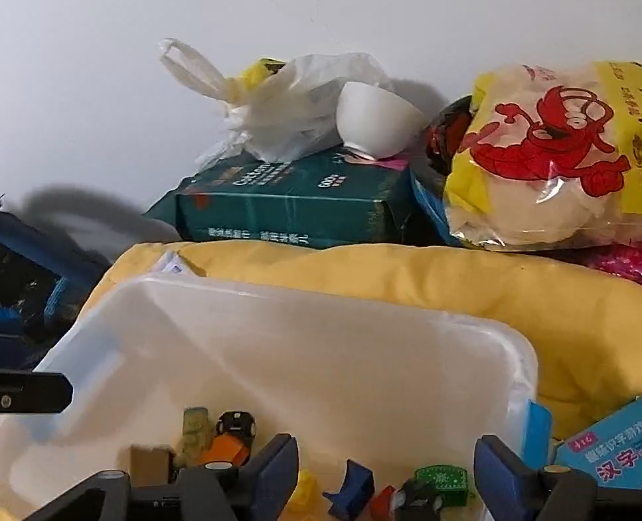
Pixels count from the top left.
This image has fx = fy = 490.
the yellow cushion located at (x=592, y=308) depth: 314 mm.
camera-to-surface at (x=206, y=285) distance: 309 mm.
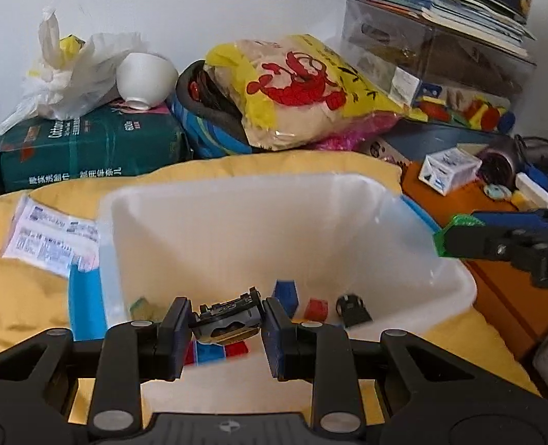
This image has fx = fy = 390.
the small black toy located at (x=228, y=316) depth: 138 mm.
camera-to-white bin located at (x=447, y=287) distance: 298 mm.
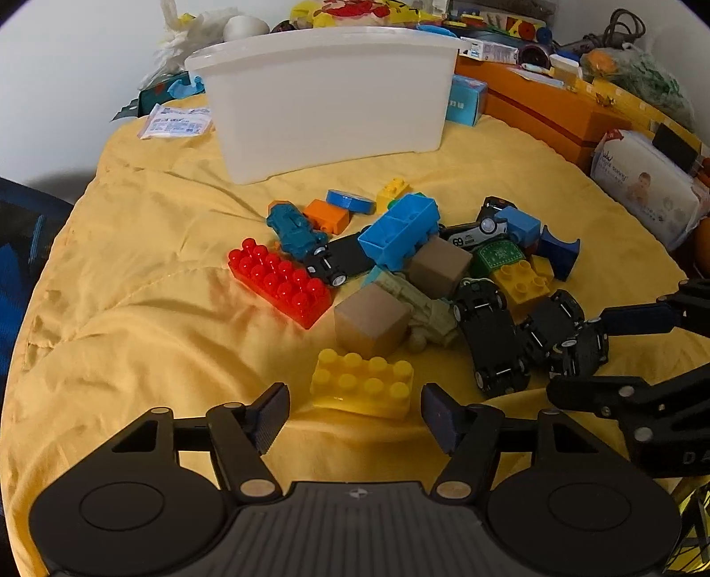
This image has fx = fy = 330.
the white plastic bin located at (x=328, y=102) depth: 271 mm.
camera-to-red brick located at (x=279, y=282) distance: 194 mm.
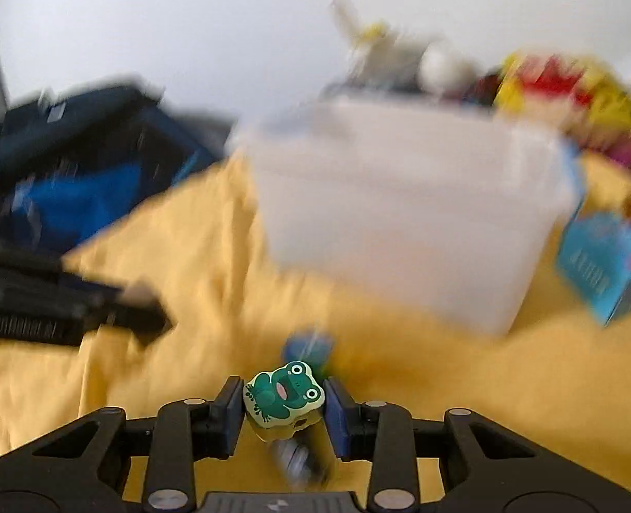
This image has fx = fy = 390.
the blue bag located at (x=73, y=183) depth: 656 mm.
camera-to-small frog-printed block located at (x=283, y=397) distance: 127 mm.
